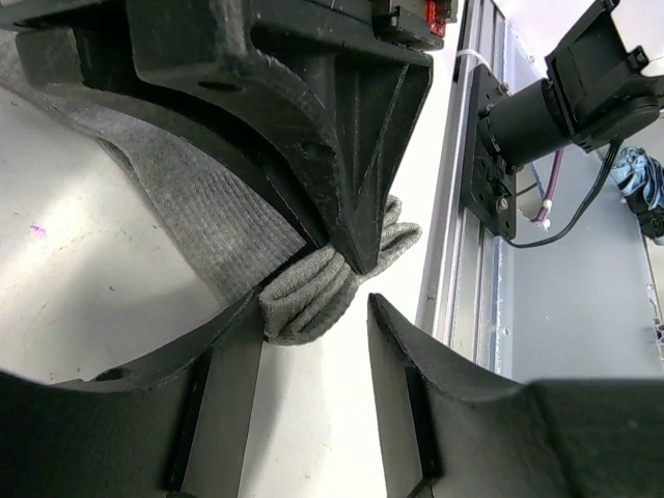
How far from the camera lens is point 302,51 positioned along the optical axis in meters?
0.071

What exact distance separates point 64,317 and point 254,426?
3.21 inches

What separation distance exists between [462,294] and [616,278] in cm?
40.4

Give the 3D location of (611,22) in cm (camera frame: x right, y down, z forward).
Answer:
(18.8, -15.4, 26.9)

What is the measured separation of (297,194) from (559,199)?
1.542ft

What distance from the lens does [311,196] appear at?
11.8 cm

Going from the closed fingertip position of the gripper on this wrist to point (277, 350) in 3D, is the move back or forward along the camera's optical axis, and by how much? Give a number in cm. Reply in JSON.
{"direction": "forward", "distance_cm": 3.2}

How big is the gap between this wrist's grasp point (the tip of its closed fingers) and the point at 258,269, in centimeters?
4.2

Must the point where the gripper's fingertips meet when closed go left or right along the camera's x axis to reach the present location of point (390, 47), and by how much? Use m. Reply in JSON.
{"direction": "right", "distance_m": 0.020}

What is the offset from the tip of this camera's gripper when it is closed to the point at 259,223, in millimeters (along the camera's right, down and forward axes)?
(-27, -31, 39)

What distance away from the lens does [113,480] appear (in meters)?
0.055

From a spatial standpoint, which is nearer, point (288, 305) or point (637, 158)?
point (288, 305)

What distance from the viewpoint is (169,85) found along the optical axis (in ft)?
0.211

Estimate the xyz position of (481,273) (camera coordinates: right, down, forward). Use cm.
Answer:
(11.8, 1.7, 31.5)

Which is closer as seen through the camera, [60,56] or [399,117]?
[60,56]

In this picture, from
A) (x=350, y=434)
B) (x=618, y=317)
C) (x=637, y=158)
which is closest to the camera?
(x=350, y=434)

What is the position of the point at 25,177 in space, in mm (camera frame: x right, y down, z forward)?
(-104, -25, 137)

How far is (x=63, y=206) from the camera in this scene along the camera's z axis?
0.466ft

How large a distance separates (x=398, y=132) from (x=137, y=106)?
76mm

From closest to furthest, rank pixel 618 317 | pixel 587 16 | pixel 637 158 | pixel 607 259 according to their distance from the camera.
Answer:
pixel 587 16
pixel 618 317
pixel 607 259
pixel 637 158

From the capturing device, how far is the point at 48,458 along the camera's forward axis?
0.140 feet

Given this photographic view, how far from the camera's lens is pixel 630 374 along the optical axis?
1.576 ft

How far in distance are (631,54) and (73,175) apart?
12.80 inches

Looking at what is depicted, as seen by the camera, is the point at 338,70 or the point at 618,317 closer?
the point at 338,70

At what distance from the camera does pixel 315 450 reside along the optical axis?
17.9cm

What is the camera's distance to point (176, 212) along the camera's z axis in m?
0.169

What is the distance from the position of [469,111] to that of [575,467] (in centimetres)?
40.2
